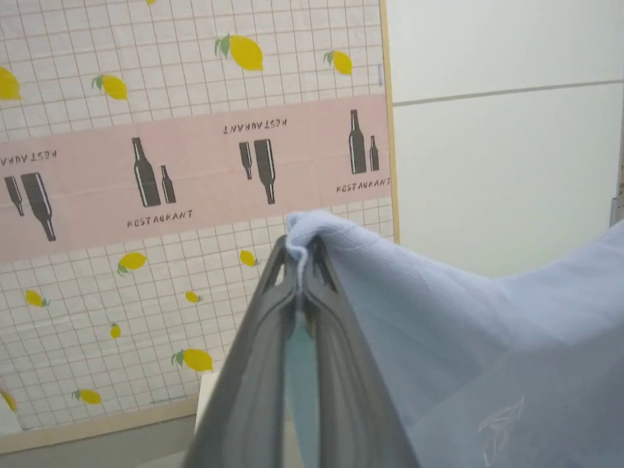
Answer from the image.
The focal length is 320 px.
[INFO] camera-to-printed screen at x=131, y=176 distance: 77.3cm.
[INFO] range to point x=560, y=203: 141.6cm.
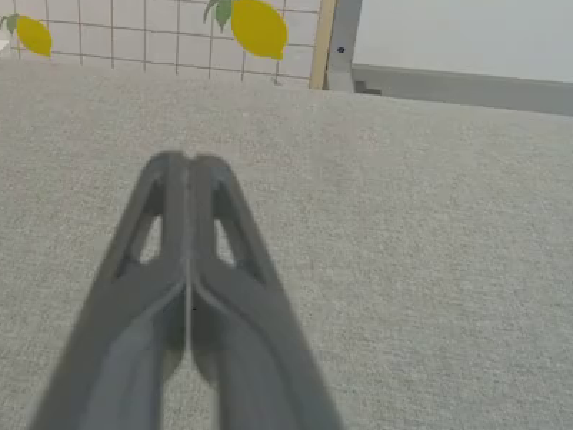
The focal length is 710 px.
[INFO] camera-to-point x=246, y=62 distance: 100.5cm.
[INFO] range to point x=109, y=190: 36.6cm.
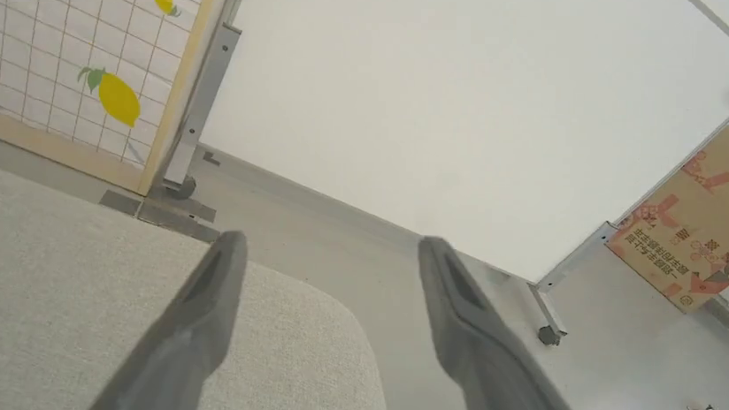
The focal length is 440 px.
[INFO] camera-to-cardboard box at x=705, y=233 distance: 213.6cm.
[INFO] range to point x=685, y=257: 224.3cm.
